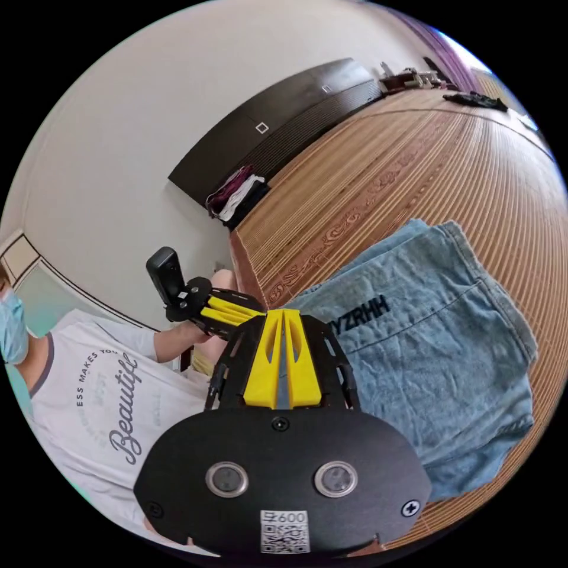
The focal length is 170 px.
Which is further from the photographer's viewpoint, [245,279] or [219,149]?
[219,149]

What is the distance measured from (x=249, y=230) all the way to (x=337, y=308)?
989mm

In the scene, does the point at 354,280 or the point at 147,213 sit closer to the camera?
the point at 354,280

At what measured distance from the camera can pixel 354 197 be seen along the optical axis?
561 mm

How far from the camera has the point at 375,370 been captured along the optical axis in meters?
0.245

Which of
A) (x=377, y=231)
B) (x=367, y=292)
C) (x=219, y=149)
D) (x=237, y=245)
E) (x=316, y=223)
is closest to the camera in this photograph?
(x=367, y=292)

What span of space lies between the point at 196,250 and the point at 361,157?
7.720ft

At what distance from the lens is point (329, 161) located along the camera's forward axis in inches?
34.87

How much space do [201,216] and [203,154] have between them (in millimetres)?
867

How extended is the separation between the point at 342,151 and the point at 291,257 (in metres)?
0.914

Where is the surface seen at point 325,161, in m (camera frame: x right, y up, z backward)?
(0.284, 0.913, -0.934)

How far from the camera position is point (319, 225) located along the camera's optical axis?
62.5 centimetres

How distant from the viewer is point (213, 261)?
2449mm

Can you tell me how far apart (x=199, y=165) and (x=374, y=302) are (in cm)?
247.4

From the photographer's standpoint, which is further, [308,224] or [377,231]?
[308,224]

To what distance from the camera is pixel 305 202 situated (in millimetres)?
798

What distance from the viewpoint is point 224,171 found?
1.738 m

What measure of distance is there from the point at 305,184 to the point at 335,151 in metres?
0.430

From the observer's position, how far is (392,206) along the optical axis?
0.422 meters

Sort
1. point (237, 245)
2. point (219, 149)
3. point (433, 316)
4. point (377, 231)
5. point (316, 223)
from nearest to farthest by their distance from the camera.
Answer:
1. point (433, 316)
2. point (377, 231)
3. point (316, 223)
4. point (237, 245)
5. point (219, 149)

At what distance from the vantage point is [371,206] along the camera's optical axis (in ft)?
1.582

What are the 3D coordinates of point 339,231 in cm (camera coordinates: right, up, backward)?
(19.1, 20.9, -53.5)

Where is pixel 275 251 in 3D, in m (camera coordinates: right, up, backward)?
(-0.041, 0.190, -0.752)
